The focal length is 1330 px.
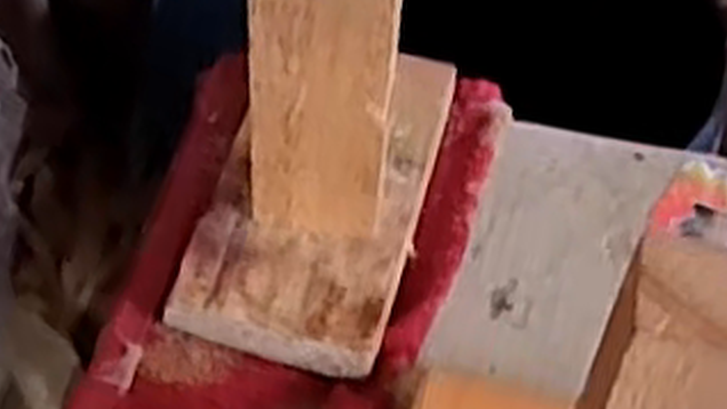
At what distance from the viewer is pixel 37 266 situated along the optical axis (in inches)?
34.38

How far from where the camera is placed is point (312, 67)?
403 mm

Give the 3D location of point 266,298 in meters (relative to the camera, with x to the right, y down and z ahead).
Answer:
(-0.032, 0.031, 0.441)

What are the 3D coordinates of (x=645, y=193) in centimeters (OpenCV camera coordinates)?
(11.1, -0.4, 52.5)

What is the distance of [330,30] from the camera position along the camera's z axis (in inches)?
15.37

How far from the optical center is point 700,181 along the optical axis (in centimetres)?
52.9

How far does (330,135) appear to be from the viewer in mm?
423

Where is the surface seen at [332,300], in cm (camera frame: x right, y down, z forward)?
(-1.0, 3.2, 44.2)

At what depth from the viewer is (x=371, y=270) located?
0.45 meters

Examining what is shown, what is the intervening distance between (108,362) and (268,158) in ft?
0.28

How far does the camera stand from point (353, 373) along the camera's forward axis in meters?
0.43

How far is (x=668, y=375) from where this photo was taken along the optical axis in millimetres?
198

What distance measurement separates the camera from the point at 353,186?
17.46 inches
